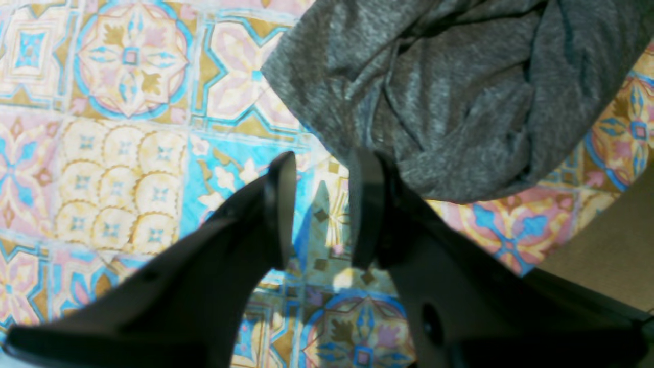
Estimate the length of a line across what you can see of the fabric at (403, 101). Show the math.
True span ≈ 20.4 cm
Edges: (283, 101), (609, 101)
Span in the image = 609 - 283 = 326 px
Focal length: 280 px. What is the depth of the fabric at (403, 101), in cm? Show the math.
Distance from the camera = focal length · true span / span in the image = 280 · 20.4 / 326 = 17.5 cm
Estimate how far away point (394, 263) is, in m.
0.092
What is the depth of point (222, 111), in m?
0.189
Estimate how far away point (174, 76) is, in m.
0.190
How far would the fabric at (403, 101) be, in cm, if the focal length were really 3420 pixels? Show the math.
Distance from the camera = focal length · true span / span in the image = 3420 · 20.4 / 326 = 214.0 cm
